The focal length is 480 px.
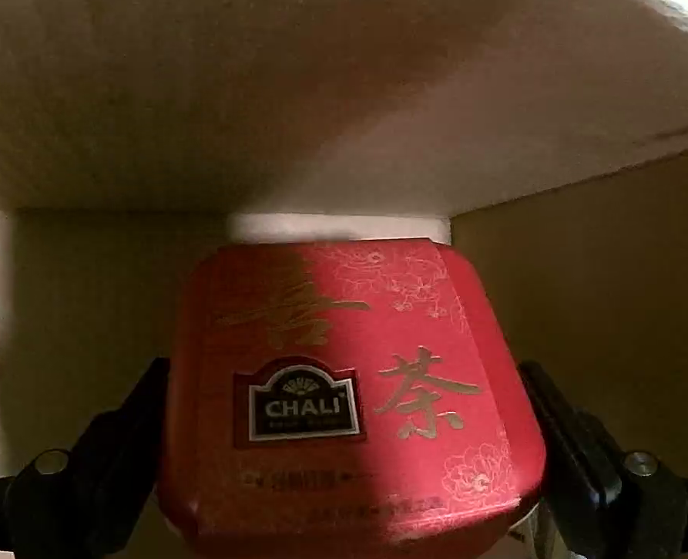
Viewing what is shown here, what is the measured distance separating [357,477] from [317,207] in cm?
9.8

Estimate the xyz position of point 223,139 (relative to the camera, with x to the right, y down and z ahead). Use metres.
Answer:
(-0.024, -0.028, 0.091)

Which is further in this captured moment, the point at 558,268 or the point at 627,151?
the point at 558,268

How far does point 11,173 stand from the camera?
0.097 meters

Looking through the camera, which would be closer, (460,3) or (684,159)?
(460,3)

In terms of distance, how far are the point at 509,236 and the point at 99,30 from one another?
135 millimetres

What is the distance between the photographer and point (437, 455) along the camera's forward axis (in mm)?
80

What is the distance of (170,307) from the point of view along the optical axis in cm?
15.2

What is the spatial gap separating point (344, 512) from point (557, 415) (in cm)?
4.7

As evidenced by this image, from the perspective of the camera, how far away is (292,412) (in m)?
0.084

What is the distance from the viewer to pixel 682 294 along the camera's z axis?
9.2 cm

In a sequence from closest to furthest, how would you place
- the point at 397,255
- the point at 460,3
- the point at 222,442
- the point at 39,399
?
the point at 460,3 → the point at 222,442 → the point at 397,255 → the point at 39,399

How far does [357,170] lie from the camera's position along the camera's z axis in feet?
0.373

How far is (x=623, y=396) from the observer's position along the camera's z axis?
0.110 meters

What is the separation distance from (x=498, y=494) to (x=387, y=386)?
0.029 metres

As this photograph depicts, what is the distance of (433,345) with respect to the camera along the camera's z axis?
9.6 cm

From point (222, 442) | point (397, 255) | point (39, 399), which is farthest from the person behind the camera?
point (39, 399)

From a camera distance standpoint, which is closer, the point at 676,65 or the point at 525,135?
the point at 676,65

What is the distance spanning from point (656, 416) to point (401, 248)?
8.1 cm

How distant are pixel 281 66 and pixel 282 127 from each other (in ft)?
0.075

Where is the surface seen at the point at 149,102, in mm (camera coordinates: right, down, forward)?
(-32, -29, 70)

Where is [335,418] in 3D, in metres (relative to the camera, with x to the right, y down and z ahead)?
(-0.002, 0.025, 0.083)

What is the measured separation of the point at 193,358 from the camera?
91 millimetres
